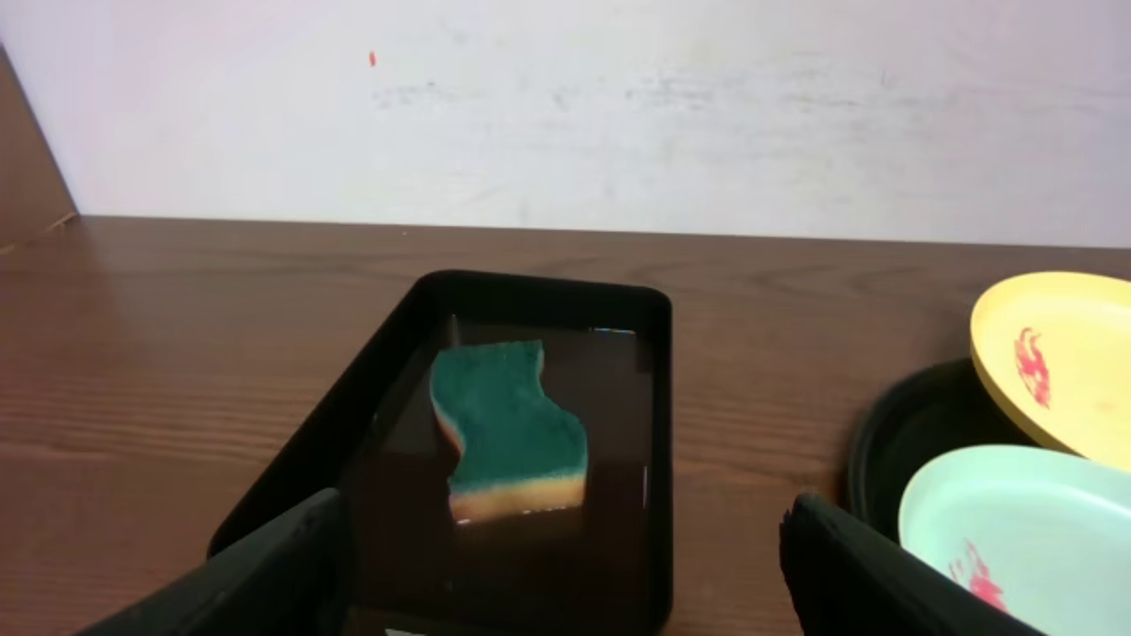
Width of the green scouring sponge please. [inches] Just the number. -> 2.7
Give the depth of the small rectangular black tray at pixel (x=552, y=575) relative to the camera. [inches] Just the number. -> 10.4
Tell me the distance from the viewpoint to the green scouring sponge. [inches] Just the number. -> 11.8
